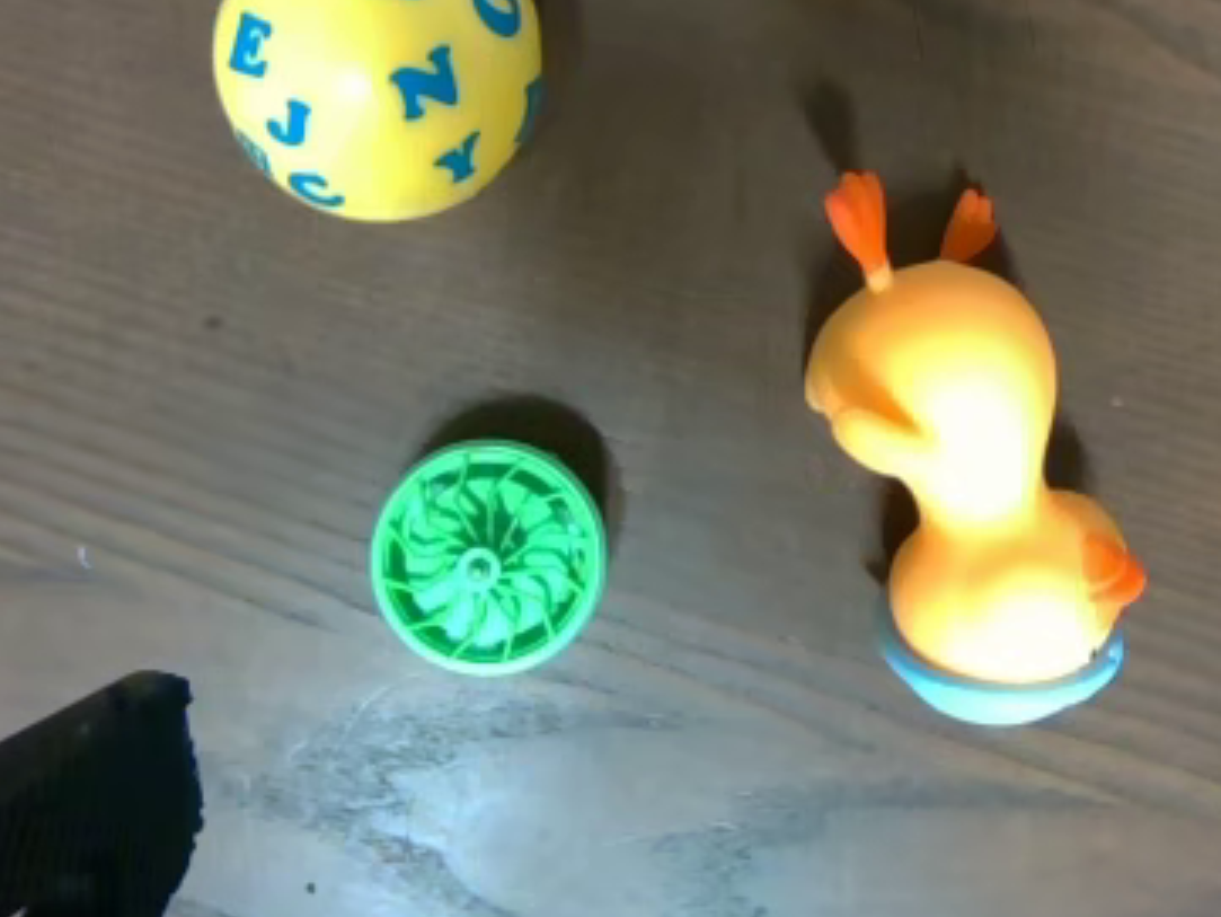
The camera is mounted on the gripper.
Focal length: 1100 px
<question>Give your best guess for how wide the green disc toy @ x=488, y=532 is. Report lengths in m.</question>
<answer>I'd put it at 0.050 metres.</answer>
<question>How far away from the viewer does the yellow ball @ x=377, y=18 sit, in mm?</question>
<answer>202 millimetres or so.</answer>
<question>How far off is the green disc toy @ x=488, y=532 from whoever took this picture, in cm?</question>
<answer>It's roughly 24.0 centimetres from the lens.</answer>
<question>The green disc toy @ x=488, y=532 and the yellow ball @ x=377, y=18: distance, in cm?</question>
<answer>10.9 centimetres</answer>
